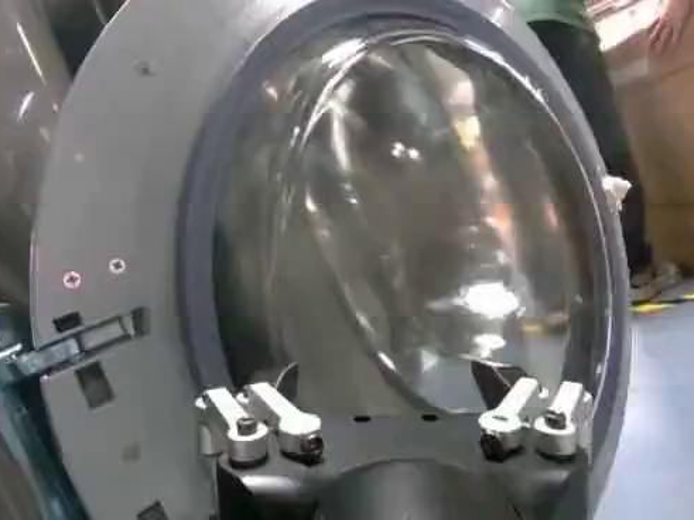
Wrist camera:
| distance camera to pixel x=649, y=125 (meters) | 1.62 |
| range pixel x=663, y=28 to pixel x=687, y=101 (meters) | 0.25 |
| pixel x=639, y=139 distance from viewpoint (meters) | 1.68 |
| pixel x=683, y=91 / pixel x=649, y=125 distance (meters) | 0.17 |
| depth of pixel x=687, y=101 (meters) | 1.46 |
